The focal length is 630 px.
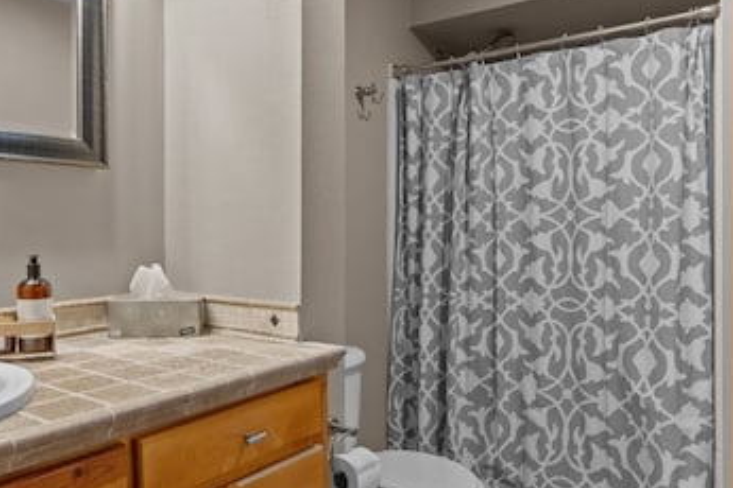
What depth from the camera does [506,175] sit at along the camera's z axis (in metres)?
2.65

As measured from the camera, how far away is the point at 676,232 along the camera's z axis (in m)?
2.33

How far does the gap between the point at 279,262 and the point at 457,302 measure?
51.1 inches

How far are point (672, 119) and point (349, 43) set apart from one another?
120 cm

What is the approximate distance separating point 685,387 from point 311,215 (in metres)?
1.46

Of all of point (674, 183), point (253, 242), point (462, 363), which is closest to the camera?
point (253, 242)

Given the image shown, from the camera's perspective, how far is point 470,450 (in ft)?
9.03

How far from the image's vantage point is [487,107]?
269cm

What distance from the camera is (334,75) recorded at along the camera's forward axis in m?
1.74

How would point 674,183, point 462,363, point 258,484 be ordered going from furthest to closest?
point 462,363 > point 674,183 > point 258,484

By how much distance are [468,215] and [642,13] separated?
3.88 feet

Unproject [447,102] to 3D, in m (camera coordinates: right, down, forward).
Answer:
(0.32, -0.60, 2.78)

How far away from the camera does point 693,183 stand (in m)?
2.29

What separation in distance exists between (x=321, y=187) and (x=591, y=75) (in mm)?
1304

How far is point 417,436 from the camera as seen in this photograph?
290 cm

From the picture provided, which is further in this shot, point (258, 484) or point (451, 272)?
point (451, 272)

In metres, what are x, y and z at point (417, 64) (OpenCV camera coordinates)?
(0.22, -0.84, 3.04)

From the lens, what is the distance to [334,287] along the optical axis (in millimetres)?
1742

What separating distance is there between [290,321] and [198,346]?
242mm

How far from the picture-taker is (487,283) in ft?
8.85

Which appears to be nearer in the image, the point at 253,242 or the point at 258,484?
the point at 258,484

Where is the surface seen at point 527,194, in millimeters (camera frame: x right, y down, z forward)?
(609, -197, 2617)
